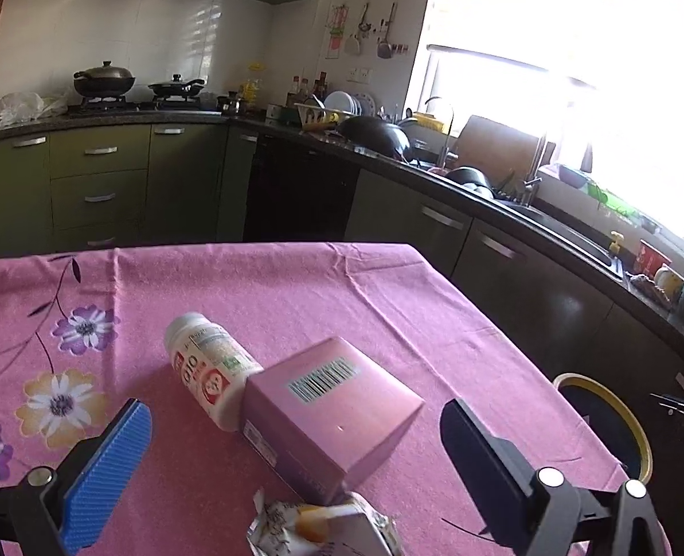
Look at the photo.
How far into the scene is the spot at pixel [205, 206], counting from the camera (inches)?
65.7 inches.
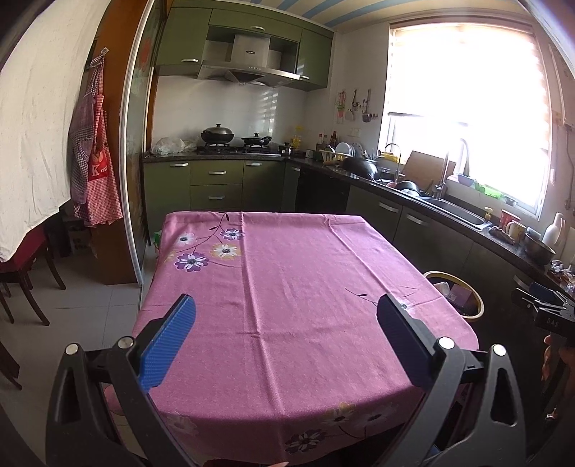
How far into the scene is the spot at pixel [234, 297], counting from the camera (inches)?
13.6 inches.
